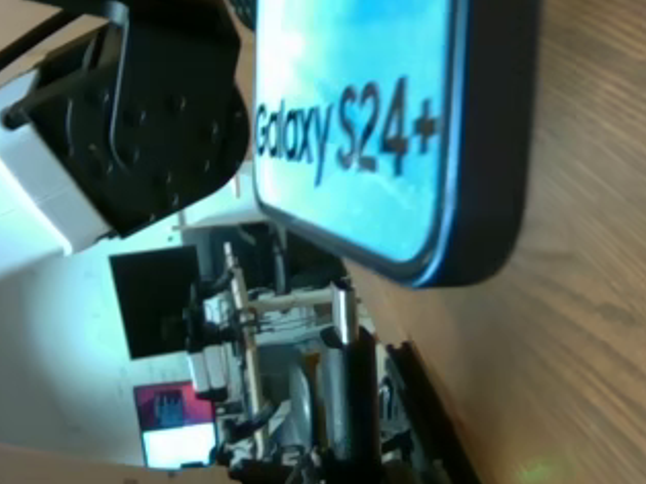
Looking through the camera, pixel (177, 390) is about 3.1 m away.
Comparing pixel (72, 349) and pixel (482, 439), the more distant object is pixel (72, 349).
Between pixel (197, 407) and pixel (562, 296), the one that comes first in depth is pixel (562, 296).
